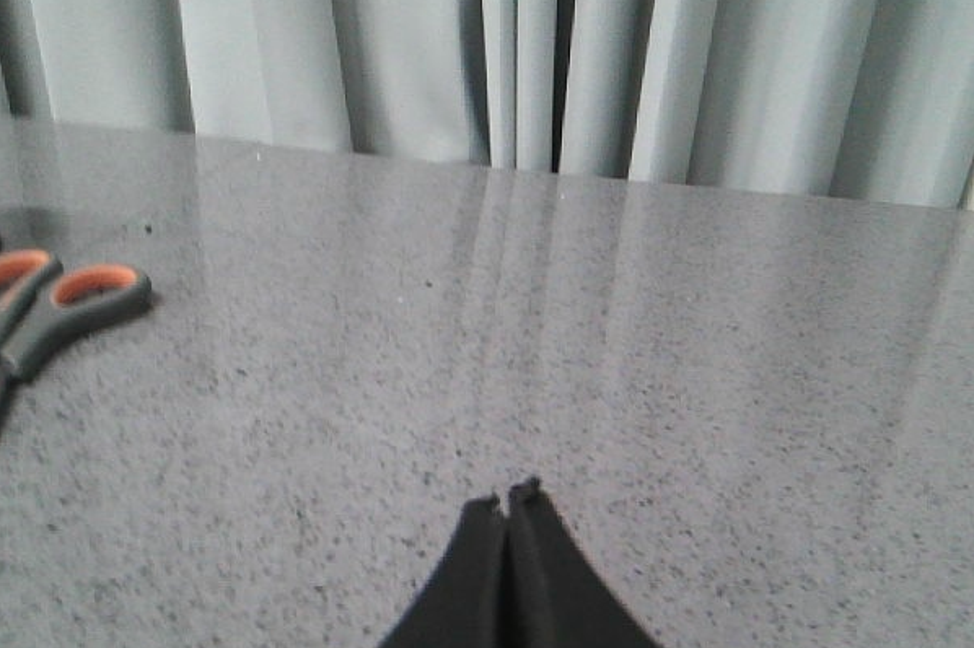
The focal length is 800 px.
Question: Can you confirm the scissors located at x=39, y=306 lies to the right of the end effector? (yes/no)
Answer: No

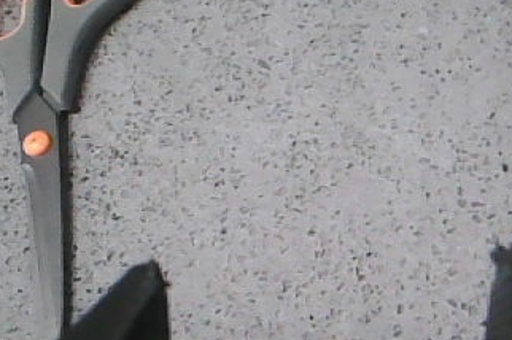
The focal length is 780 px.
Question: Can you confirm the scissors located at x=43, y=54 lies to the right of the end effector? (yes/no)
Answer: No

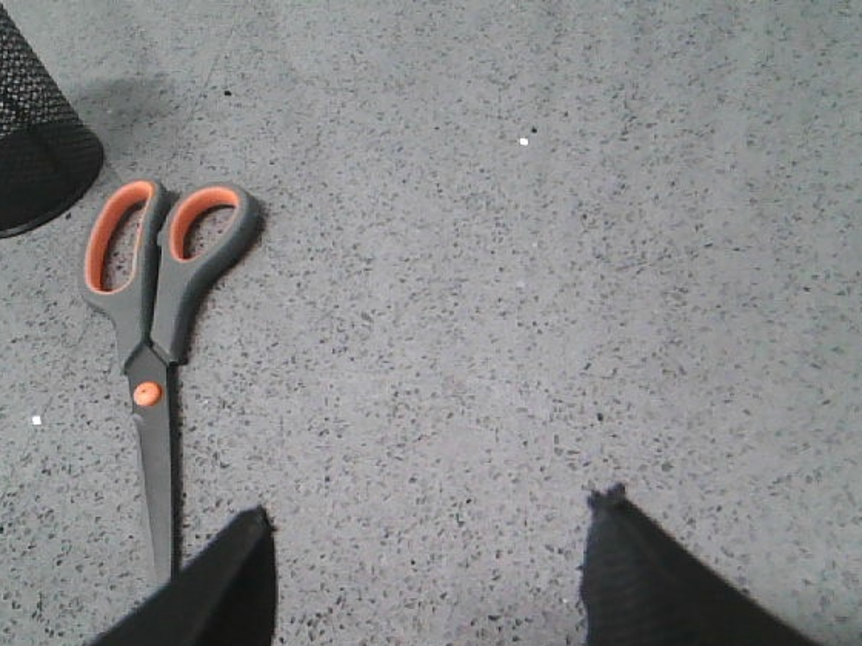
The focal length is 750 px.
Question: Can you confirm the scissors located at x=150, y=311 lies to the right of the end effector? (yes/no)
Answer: No

